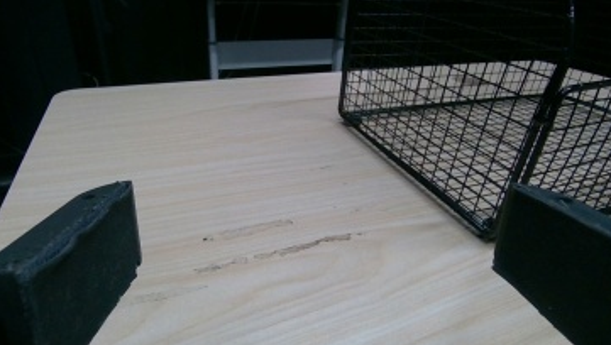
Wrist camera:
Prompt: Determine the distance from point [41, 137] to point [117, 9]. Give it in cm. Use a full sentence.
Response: As the crow flies, point [41, 137] to point [117, 9] is 171.9cm.

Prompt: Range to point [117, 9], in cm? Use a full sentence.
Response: The estimated depth of point [117, 9] from the camera is 173.9cm.

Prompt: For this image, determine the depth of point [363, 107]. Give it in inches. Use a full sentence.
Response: The camera sees point [363, 107] at a depth of 17.7in.

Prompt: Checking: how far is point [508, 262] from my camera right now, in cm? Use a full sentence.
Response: The range from the camera to point [508, 262] is 9.0cm.

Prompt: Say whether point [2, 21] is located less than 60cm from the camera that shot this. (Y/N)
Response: N.

